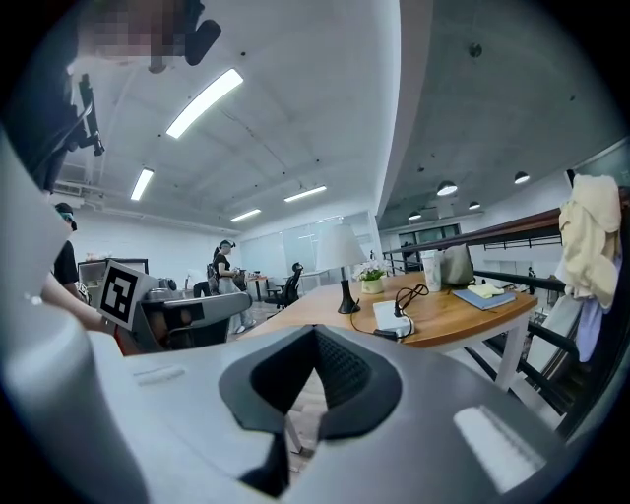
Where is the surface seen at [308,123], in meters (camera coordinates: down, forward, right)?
(-2.543, 2.414, -0.152)

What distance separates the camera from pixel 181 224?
366.2cm

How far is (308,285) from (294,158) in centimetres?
354.9

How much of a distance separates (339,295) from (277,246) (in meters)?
4.52

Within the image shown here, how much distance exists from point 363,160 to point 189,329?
4.61 m

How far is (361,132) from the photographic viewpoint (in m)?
2.65

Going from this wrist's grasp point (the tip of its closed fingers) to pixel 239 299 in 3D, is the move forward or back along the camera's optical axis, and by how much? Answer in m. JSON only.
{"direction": "forward", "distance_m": 0.062}

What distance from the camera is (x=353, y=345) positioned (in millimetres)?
74

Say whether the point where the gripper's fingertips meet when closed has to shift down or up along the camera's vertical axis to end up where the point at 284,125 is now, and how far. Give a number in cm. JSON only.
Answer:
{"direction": "up", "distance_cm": 255.2}

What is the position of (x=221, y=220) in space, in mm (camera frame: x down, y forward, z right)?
(-1125, 4851, -3434)

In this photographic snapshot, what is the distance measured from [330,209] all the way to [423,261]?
4.31 metres

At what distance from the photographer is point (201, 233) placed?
4.51m

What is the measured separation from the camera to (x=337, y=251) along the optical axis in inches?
21.42

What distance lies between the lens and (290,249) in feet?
16.32

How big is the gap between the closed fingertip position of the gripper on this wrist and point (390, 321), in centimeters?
37.8

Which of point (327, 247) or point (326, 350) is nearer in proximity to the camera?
point (326, 350)

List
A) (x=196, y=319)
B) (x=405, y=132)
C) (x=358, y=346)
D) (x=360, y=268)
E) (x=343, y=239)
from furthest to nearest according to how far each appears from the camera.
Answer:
(x=405, y=132) > (x=360, y=268) > (x=343, y=239) > (x=196, y=319) > (x=358, y=346)

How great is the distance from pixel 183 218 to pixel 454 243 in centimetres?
573.5

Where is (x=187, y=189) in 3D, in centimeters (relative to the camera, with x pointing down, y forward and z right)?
(-191.7, 353.7, -395.3)

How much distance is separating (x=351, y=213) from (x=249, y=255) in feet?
13.26

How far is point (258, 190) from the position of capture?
458.7 centimetres

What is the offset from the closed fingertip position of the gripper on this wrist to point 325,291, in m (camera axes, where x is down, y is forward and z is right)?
(0.249, 0.990, 0.075)

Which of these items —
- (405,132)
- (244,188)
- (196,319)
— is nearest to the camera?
(196,319)

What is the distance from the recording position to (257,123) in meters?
2.23

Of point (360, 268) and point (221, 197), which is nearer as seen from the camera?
point (360, 268)

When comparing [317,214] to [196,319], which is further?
[317,214]

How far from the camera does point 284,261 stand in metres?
5.01
